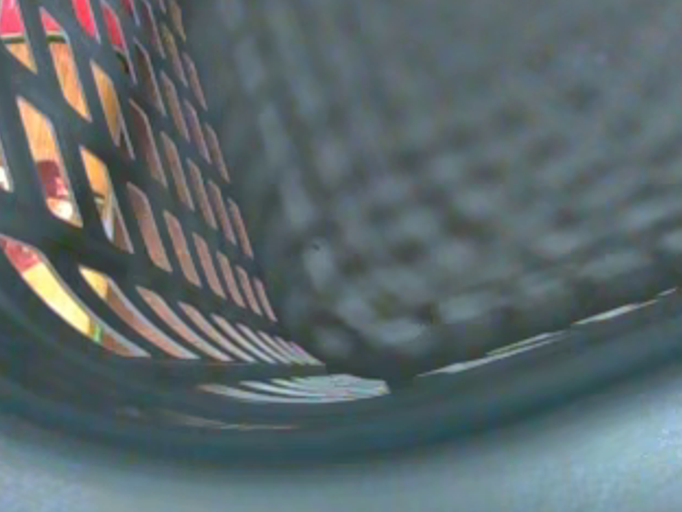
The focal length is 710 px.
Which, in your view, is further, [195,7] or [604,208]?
[195,7]

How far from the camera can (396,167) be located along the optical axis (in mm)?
321

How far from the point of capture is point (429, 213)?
1.032ft

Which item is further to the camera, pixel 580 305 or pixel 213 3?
pixel 213 3

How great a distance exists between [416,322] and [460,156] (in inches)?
3.09

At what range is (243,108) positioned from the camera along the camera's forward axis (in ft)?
1.09

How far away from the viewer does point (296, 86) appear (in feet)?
1.10

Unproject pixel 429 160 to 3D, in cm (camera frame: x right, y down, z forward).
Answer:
(4.0, -4.2, 32.1)

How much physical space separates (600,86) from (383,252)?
0.416ft

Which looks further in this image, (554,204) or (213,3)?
(213,3)

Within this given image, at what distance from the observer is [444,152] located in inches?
12.68

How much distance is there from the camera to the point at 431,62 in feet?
1.10

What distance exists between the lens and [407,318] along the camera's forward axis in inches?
11.90

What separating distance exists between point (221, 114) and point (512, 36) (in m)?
0.14

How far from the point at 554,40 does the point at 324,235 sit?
0.14 metres

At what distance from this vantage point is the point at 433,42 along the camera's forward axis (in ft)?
1.10

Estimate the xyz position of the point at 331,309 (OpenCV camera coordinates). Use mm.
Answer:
(-4, 23, 305)

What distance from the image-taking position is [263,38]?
0.34m

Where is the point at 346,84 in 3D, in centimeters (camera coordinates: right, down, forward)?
(0.3, -7.9, 33.3)

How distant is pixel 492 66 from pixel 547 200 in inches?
2.70

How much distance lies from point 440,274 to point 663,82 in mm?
138
